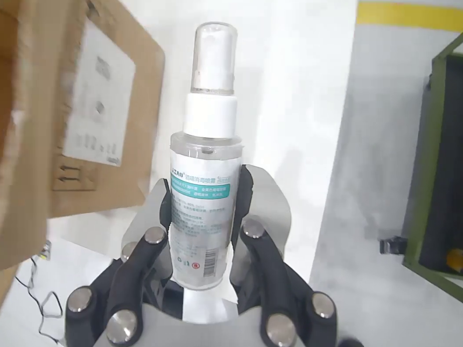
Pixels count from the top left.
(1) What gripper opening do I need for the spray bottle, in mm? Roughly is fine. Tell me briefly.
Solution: The spray bottle is approximately 37 millimetres in width.
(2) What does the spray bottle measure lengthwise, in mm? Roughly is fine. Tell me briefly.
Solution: Lengthwise, the spray bottle comes in at around 144 millimetres.
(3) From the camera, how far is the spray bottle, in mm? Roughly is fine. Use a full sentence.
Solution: From the lens, the spray bottle is about 103 millimetres away.
